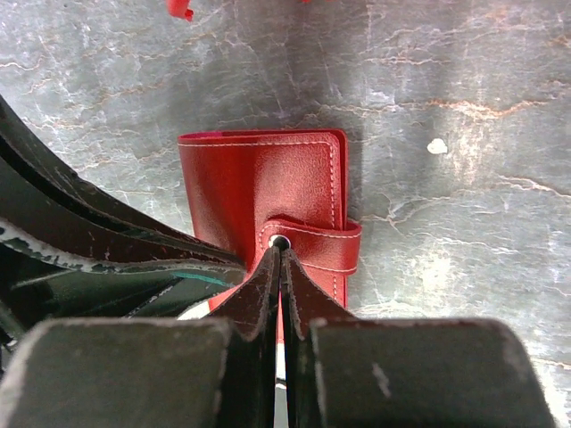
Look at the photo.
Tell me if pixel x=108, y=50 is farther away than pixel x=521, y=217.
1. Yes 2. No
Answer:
1
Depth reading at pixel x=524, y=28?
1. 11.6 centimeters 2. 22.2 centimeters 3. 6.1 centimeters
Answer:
1
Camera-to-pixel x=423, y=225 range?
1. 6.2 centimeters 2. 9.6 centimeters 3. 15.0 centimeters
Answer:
3
